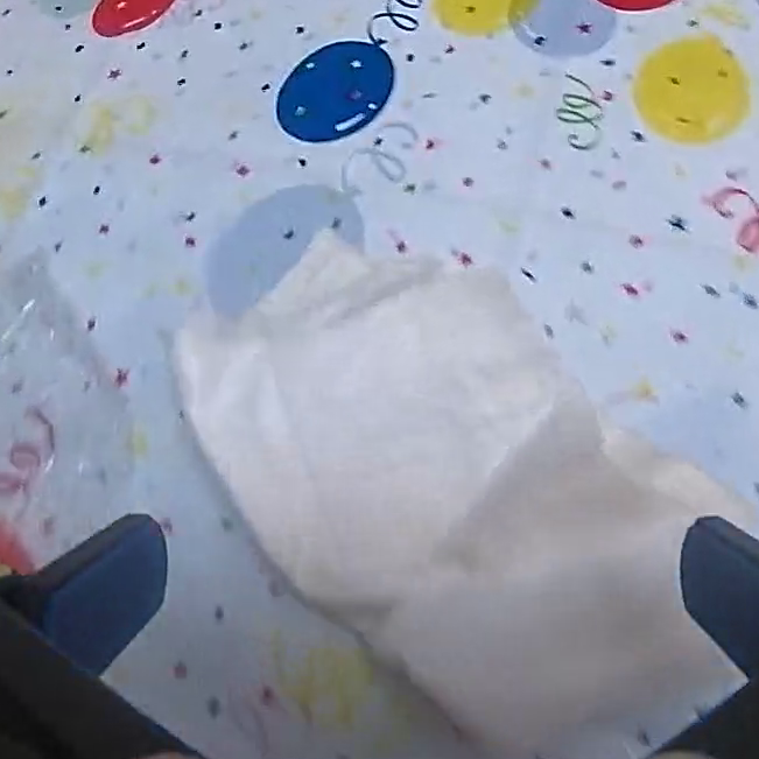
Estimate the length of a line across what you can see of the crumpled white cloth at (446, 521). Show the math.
Actual span ≈ 8.5 cm
Edge pixels: (348, 626), (575, 385)
Span in the image = √((575 - 348)² + (626 - 385)²) = 331 px
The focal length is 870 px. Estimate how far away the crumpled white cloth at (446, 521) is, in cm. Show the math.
Distance = focal length × actual span / span in the image = 870 × 8.5 / 331 = 22.3 cm
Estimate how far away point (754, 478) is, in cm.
21.2
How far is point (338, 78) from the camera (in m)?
0.285
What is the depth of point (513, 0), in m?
0.292
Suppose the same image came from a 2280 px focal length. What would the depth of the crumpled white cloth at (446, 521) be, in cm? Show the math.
Distance = focal length × actual span / span in the image = 2280 × 8.5 / 331 = 58.5 cm
